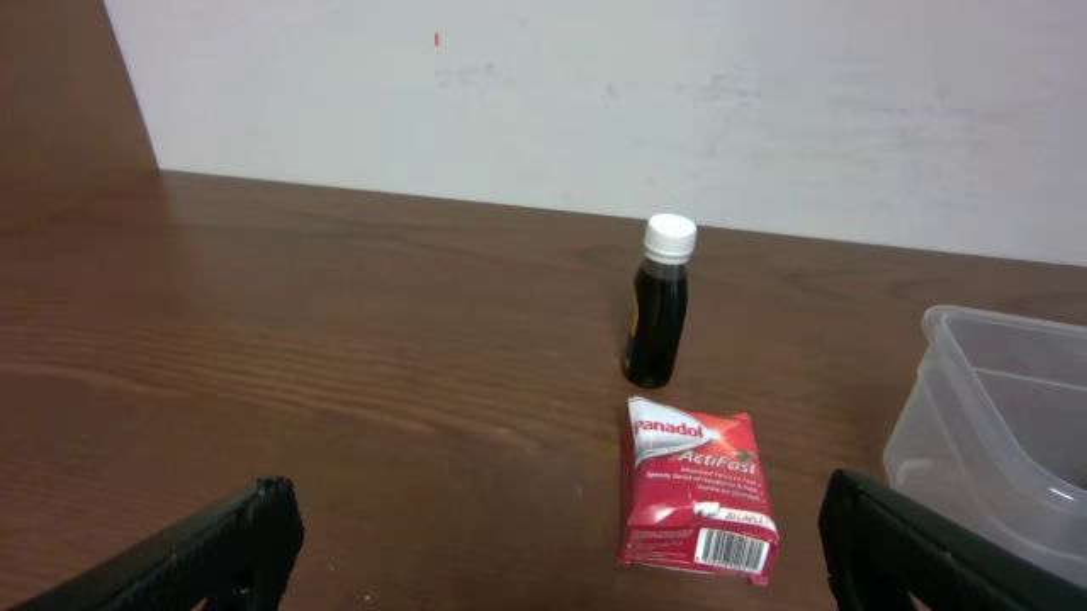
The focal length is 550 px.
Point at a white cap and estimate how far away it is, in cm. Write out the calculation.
Position in the image: (670, 229)
Edges: (644, 239), (695, 239)
Size in pixels = 695 - 644 = 51 px
Physical size: about 2.9 cm
Depth = focal length * physical size / size in pixels = 550 * 2.9 / 51 = 31.3 cm
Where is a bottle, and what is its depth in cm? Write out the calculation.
Position in the image: (658, 313)
Edges: (635, 297), (685, 305)
Size in pixels = sqrt((685 - 635)^2 + (305 - 297)^2) = 51 px
Physical size: about 3.1 cm
Depth = focal length * physical size / size in pixels = 550 * 3.1 / 51 = 33.4 cm
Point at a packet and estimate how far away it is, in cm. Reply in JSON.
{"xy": [700, 528], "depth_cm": 24.9}
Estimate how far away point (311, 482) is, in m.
0.294
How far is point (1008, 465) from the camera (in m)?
0.206
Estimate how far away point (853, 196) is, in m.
0.542
